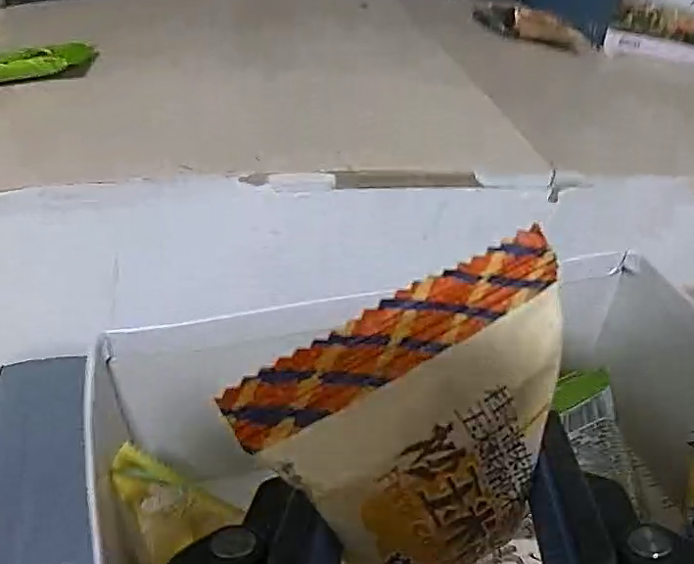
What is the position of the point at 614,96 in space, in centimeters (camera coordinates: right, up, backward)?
(24.1, 17.2, -49.4)

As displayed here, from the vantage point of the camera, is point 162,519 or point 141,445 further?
point 141,445

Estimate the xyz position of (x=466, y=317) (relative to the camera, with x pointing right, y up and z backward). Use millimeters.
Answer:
(18, -6, -91)

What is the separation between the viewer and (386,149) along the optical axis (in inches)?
14.38

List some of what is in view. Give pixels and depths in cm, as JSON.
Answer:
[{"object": "open white box", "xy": [659, 318], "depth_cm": 29.5}]

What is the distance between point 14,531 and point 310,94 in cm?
35.0

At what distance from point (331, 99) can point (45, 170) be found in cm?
20.6

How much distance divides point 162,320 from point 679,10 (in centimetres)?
65.2

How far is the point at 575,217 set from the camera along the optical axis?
1.230ft

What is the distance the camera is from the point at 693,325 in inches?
10.70

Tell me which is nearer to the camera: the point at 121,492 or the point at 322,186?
the point at 121,492

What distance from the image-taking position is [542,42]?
0.605 m

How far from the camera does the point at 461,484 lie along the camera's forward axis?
0.094 m

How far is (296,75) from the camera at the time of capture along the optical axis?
17.92 inches

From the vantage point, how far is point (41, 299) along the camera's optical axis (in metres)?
0.344

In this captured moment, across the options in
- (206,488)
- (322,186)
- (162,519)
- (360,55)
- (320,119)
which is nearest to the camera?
(162,519)

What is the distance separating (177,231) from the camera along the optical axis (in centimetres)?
33.4

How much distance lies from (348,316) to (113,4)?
585 mm
